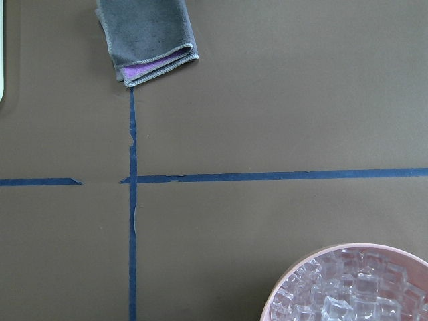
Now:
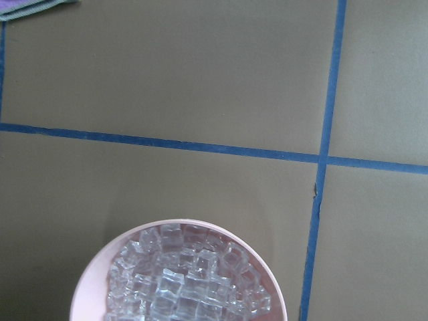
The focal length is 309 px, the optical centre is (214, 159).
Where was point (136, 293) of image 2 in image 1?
out of view
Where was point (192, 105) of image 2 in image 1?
[314, 136]
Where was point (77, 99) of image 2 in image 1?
[205, 146]
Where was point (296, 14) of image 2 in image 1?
[399, 40]
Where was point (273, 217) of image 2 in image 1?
[412, 234]
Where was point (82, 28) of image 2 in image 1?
[202, 82]
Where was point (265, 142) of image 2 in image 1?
[391, 161]
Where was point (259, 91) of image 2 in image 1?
[376, 115]
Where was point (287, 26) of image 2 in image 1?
[393, 52]
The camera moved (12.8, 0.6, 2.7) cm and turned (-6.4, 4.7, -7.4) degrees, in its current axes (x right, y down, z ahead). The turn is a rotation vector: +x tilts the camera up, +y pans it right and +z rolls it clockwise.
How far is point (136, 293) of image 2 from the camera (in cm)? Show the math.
Same point in image 1: out of view, so can't triangulate
Depth by eye ~ 33.5 cm
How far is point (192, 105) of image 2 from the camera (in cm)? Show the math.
Same point in image 1: (314, 136)
Lens distortion: small
Without the rotation = (314, 136) rotated by (6.4, -4.7, 7.4) degrees = (292, 113)
Disparity in x = 292 - 192 = 100 px
Pixels from centre = 292 - 214 = 78 px
Depth = (focal length * move right - pixels from centre * move ahead) / disparity = (309 * 12.8 - 78 * 2.7) / 100 = (3955.2 - 210.6) / 100 = 3744.6 / 100 = 37.4 cm
